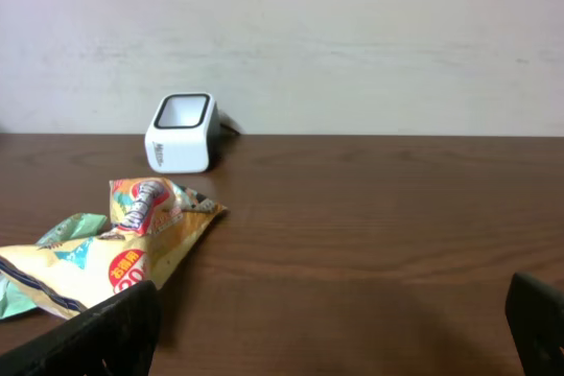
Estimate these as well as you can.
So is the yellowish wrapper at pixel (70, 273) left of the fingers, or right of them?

left

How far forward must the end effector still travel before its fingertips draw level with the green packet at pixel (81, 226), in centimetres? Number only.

22.3

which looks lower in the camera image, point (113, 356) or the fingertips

Point (113, 356).

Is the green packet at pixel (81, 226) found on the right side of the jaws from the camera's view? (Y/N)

N.

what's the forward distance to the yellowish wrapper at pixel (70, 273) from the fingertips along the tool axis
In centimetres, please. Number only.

10.9

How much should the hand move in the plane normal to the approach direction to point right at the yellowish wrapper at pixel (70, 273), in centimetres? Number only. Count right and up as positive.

(-17.5, -7.6)

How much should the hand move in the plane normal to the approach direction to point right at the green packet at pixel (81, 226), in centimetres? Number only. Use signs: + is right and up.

(-25.4, -10.9)

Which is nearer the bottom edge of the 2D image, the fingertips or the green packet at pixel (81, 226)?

The fingertips.

